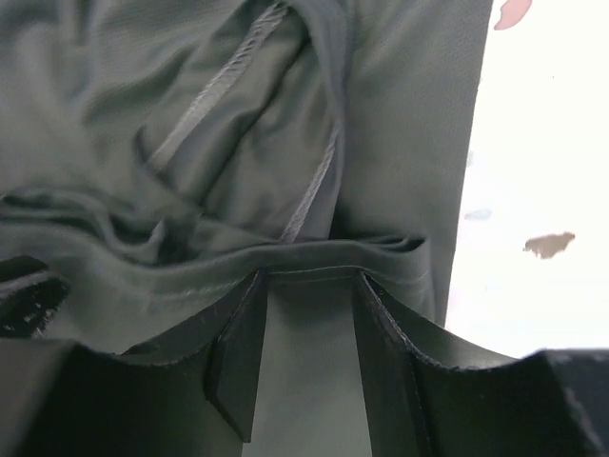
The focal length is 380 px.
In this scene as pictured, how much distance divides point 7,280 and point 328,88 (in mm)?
129

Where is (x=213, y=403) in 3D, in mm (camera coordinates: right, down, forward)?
(-19, 32, 70)

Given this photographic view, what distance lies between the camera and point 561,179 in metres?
0.144

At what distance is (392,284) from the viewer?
0.488 ft

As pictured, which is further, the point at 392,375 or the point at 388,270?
the point at 388,270

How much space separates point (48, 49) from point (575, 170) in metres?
0.214

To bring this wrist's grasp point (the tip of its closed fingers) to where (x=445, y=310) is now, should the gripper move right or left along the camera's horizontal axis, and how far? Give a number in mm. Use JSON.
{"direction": "right", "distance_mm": 59}

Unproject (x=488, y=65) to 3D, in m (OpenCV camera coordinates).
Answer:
(0.066, -0.063, 0.138)

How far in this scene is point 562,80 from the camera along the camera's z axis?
5.32 inches

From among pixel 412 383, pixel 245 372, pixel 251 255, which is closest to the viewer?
pixel 412 383

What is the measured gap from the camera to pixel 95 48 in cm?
14.5

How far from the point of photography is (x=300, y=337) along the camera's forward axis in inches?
6.59

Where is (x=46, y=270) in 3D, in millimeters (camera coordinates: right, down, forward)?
(-98, 13, 137)

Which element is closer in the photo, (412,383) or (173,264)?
(412,383)

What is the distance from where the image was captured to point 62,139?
0.516 feet

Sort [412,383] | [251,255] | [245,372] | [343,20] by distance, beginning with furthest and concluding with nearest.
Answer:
1. [251,255]
2. [343,20]
3. [245,372]
4. [412,383]

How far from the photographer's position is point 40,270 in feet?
0.443

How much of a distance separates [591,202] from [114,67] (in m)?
0.194

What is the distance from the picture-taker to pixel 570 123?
139 mm

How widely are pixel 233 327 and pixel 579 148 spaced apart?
0.466 ft

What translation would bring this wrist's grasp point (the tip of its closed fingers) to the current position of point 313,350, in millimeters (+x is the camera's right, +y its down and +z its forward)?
(2, 35, 20)

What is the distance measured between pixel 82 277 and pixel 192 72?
0.105m

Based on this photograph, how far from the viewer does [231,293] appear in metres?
0.115

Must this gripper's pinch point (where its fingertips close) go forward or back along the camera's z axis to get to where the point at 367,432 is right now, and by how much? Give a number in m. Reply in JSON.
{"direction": "forward", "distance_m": 0.030}

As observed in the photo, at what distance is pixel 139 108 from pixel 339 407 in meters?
0.160

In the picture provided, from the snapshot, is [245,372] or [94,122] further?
[94,122]

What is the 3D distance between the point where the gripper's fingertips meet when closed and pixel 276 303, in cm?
2.3
